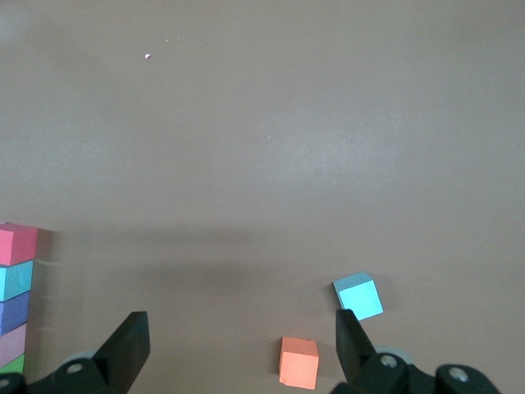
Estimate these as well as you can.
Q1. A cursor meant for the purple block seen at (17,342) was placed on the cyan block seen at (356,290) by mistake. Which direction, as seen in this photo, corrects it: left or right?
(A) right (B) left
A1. (B) left

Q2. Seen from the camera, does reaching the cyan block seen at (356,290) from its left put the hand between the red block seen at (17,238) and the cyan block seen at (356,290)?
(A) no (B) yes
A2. (B) yes

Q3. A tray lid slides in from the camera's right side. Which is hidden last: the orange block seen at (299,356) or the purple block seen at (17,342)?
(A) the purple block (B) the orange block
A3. (A) the purple block

